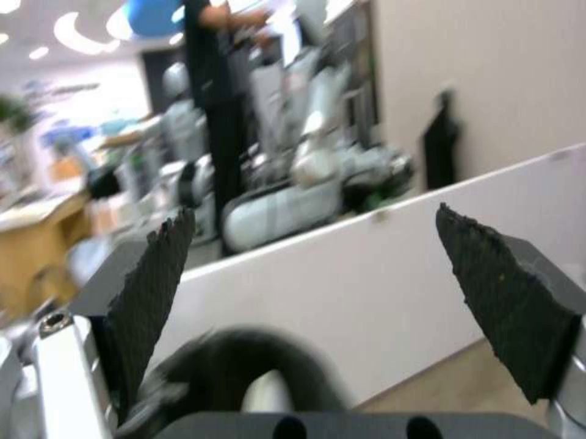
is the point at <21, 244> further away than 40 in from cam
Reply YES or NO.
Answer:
YES.
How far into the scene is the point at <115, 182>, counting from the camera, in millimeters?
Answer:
2744
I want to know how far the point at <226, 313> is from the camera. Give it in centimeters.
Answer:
67.5
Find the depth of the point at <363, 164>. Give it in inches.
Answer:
49.7
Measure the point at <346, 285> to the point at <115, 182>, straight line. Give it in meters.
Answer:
2.687
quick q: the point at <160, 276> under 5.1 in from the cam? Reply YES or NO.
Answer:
YES.
